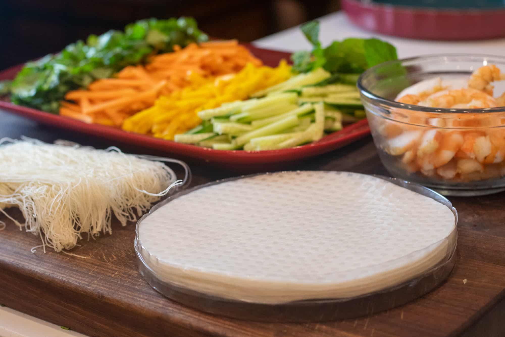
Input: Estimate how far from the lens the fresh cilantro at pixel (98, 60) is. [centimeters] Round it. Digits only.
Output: 88
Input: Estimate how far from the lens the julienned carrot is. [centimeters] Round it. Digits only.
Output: 86
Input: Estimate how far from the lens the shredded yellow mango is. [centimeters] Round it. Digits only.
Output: 78
